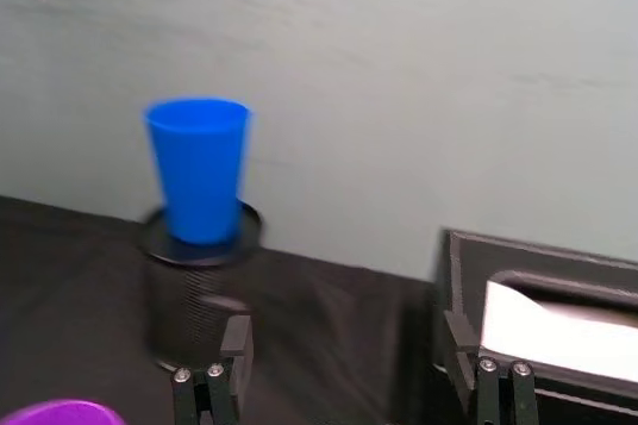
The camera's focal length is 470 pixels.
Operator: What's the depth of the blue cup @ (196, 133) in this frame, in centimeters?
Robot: 25.9 centimeters
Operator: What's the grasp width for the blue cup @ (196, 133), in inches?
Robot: 1.9 inches
